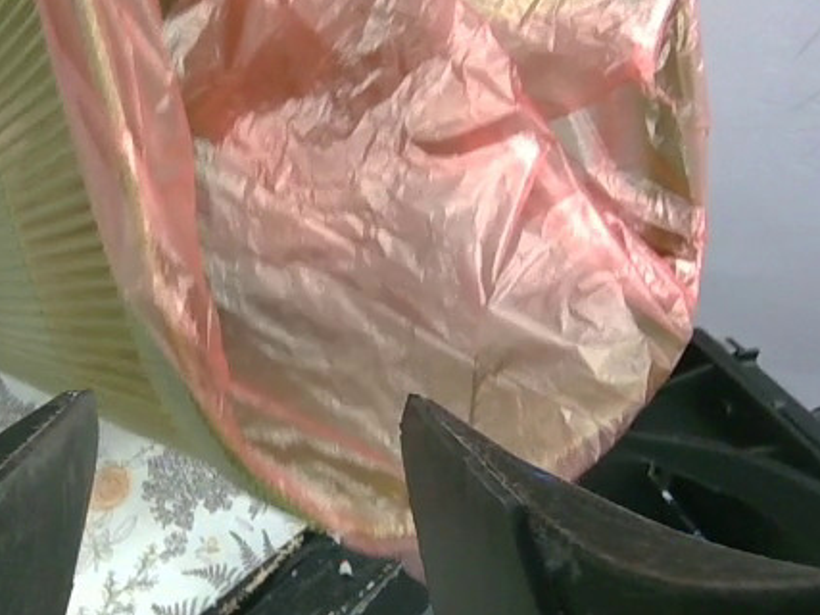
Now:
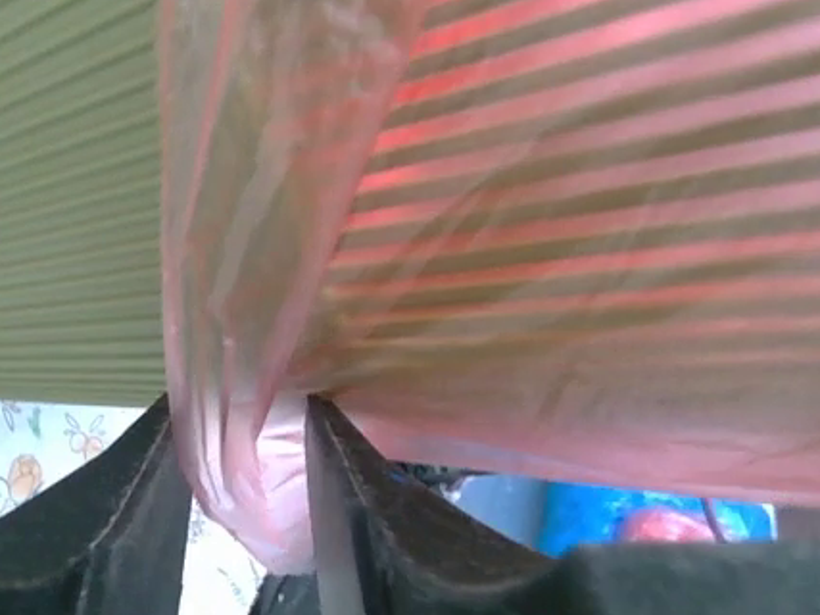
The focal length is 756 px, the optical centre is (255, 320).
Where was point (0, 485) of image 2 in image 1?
hidden
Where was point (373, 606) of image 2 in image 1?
on the gripper
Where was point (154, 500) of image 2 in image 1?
on the gripper
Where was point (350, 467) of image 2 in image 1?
on the gripper
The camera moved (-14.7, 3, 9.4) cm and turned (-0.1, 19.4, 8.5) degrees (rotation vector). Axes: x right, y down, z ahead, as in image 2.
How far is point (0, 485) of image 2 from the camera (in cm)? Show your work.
Same point in image 1: hidden, so can't triangulate
Depth ≈ 29.7 cm
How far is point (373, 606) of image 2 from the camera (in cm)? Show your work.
Same point in image 1: it moves with the camera, so can't triangulate
Depth ≈ 6.4 cm
